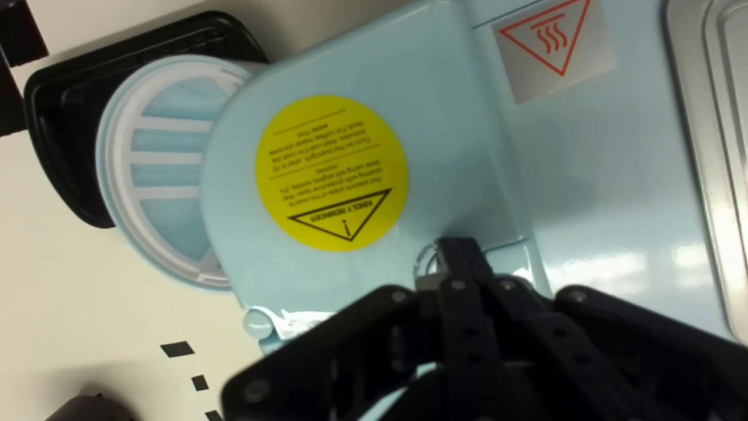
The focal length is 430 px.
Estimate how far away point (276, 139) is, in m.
0.174
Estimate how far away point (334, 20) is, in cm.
35.0
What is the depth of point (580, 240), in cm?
16.7
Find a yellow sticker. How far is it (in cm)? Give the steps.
Pixel: (331, 170)
Endpoints: (331, 96), (331, 251)
Size in pixels = 251 − 96 = 155 px
True size ≈ 6.4 cm
Depth = focal length × true size / size in pixels = 430 × 6.4 / 155 = 17.8 cm
